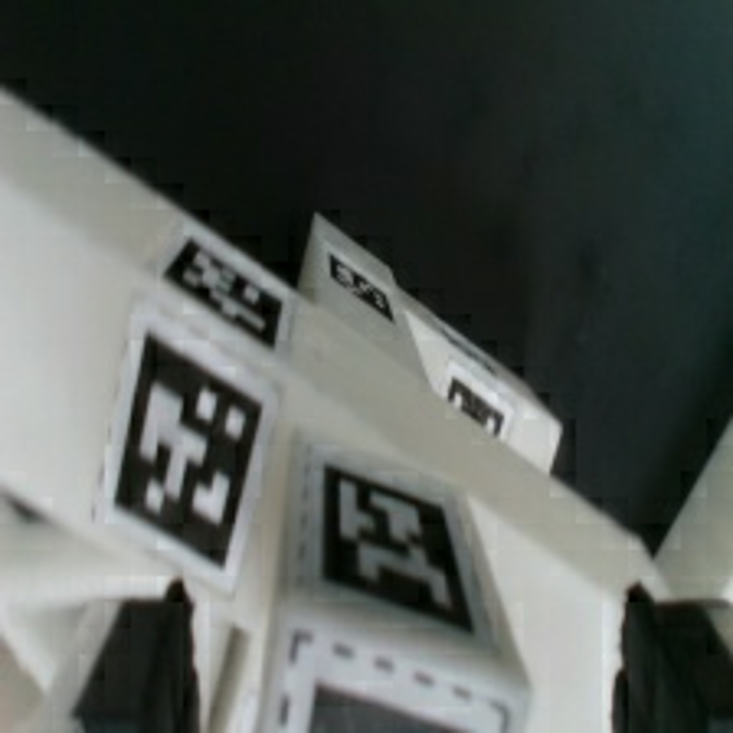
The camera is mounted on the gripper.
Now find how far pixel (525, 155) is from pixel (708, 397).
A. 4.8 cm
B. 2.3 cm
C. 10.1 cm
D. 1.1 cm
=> C
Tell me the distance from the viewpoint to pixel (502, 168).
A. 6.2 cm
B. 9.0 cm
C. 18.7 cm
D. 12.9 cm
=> C
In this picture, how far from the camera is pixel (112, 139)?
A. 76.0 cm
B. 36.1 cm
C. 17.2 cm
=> C
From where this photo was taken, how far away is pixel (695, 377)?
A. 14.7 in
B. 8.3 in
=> B
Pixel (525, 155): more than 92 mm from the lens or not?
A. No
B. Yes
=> B
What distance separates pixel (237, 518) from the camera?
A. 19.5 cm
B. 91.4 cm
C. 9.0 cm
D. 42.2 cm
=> C
